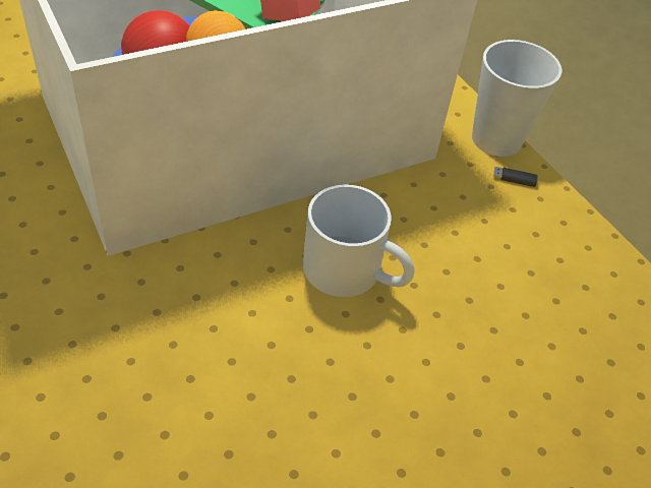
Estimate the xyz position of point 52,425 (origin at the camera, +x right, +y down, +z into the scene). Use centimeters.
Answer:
(-22.4, 14.9, 62.8)

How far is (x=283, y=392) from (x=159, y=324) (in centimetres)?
13.3

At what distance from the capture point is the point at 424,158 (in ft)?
2.855

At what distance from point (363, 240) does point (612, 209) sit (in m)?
1.360

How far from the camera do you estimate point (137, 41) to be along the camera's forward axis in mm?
733

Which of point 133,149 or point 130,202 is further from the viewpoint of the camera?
point 130,202

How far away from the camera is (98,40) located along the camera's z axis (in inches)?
33.98

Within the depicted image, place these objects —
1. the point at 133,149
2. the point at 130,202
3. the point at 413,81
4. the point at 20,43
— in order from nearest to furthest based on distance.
the point at 133,149, the point at 130,202, the point at 413,81, the point at 20,43

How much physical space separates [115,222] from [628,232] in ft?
4.961

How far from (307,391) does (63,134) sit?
37.2 centimetres

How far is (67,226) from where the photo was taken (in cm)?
76.7

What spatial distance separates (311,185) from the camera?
2.667 ft

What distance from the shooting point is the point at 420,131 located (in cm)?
83.2

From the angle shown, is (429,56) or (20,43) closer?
(429,56)

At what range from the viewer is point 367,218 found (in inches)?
29.59

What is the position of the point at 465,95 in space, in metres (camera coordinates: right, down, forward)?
(0.176, -0.187, 0.962)

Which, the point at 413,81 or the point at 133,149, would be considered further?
the point at 413,81

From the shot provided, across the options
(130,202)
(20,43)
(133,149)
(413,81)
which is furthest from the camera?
(20,43)

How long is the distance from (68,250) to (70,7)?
27.0cm

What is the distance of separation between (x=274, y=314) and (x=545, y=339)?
25.8 cm

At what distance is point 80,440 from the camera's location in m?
0.622

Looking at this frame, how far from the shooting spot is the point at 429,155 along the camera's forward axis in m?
0.871

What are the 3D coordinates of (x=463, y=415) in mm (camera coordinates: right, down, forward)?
(120, 149, 667)
